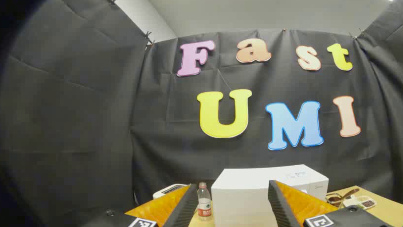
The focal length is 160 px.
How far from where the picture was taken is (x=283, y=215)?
7.6 cm

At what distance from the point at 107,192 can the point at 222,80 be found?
1130mm

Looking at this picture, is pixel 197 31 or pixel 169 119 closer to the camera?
pixel 169 119

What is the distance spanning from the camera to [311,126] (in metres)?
0.785

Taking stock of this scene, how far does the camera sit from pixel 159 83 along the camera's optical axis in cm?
117.1

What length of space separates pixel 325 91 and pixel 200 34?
3.793 feet

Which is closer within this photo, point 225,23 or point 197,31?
point 225,23

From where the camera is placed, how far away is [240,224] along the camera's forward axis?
45.5cm

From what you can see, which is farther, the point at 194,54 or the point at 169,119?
the point at 194,54

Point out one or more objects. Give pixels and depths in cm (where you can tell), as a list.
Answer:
- water bottle (204,202)
- white microwave oven (253,199): 45.3 cm

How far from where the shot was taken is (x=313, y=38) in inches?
37.00

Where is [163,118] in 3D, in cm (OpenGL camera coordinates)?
(-26.6, -3.8, -106.3)

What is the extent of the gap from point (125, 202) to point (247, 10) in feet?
9.955

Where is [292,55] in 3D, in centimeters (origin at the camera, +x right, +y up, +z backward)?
(65.9, 50.3, -94.7)

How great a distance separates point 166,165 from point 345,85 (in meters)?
1.450

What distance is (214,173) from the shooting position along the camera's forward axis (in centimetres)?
88.5

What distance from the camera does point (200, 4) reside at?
197.1 centimetres

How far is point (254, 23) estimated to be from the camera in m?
2.141
